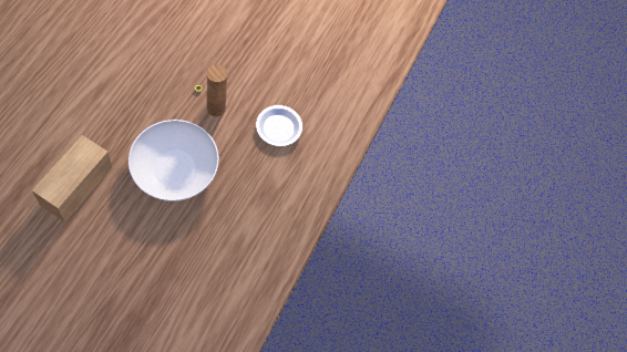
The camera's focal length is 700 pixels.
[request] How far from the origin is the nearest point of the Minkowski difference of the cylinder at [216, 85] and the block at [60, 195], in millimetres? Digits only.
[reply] 144
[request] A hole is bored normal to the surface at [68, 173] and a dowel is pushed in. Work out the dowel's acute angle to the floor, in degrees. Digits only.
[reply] 90
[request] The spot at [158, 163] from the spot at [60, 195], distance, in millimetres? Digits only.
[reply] 131
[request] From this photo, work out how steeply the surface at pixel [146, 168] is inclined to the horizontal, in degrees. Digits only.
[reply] 31
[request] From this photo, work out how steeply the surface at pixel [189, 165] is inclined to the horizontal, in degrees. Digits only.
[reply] 2
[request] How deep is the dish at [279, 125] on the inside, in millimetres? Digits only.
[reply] 7
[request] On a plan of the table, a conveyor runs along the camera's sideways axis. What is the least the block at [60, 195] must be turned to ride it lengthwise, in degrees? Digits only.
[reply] 59
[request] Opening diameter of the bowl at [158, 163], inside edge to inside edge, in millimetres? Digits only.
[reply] 107
